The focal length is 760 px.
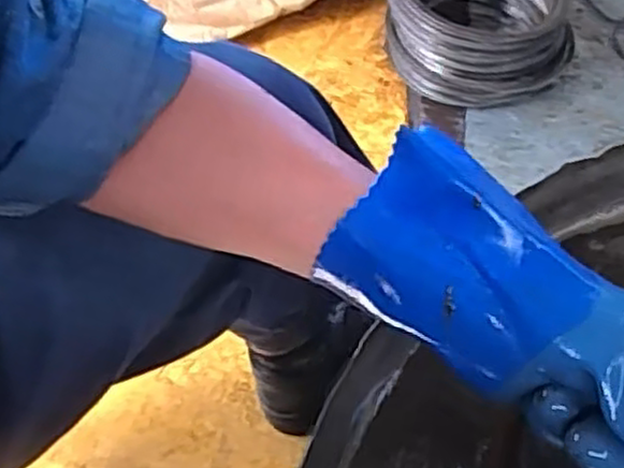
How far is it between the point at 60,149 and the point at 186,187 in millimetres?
50

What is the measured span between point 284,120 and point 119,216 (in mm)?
93

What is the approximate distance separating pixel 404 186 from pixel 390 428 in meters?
0.206

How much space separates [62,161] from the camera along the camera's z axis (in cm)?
35.6

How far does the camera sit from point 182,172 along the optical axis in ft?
1.190

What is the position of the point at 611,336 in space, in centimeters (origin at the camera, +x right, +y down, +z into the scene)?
(12.9, 4.5, 30.6)

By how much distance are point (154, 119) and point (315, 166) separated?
0.233 ft

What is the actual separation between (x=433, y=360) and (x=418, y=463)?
6.9 centimetres

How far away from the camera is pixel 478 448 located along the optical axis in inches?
18.36

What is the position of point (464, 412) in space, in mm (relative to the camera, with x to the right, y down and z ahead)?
(99, 116, 480)

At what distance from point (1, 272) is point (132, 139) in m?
0.124

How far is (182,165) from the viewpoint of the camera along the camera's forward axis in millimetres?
362

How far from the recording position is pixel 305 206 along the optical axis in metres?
0.359

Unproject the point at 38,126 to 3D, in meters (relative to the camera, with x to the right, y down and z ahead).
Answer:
(-0.106, -0.044, 0.350)

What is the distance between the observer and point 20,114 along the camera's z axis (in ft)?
1.077

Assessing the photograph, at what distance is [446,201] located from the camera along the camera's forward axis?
33.3 cm

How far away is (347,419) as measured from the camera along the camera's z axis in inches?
18.23

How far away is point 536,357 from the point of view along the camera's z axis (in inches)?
12.64
